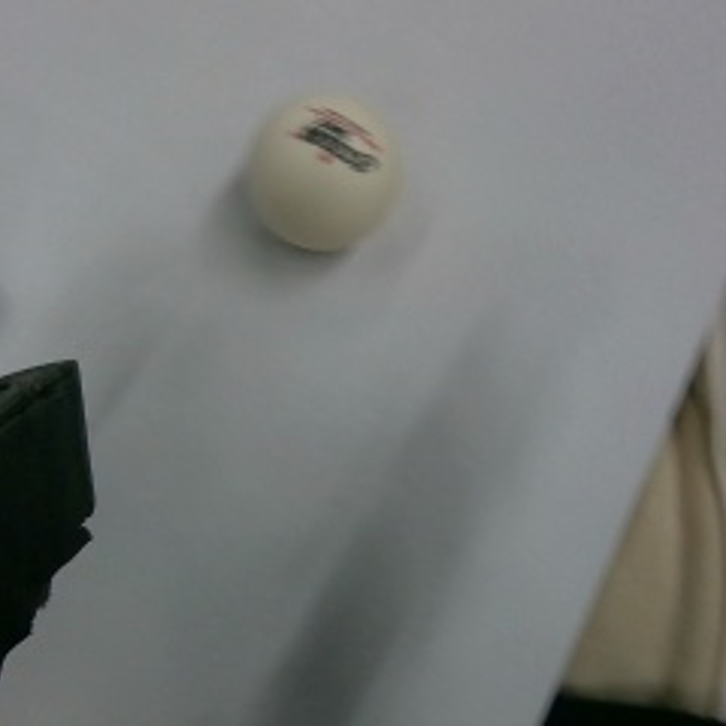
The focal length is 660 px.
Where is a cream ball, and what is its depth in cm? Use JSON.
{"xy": [322, 173], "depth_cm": 15.6}
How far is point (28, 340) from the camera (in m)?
0.175
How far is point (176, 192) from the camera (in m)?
0.191
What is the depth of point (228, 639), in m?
0.161
